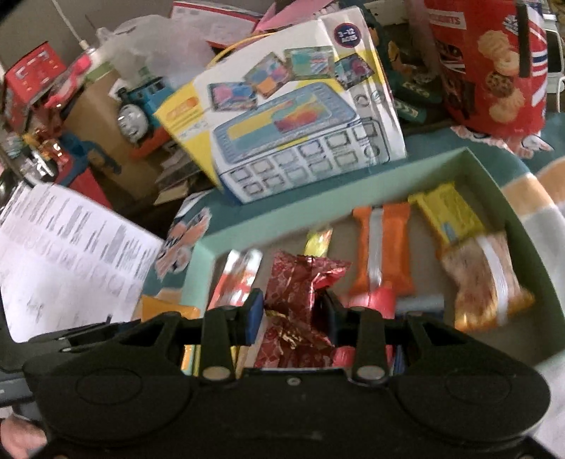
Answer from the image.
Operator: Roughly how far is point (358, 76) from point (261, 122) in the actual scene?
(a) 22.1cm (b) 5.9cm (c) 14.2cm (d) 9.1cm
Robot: c
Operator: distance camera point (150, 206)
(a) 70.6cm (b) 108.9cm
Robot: a
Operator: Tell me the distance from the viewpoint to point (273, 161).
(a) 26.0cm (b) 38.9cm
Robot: b
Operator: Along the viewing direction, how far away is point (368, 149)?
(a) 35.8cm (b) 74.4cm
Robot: a
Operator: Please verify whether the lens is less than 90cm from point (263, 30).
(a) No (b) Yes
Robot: b
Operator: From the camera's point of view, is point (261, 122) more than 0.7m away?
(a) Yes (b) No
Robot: b
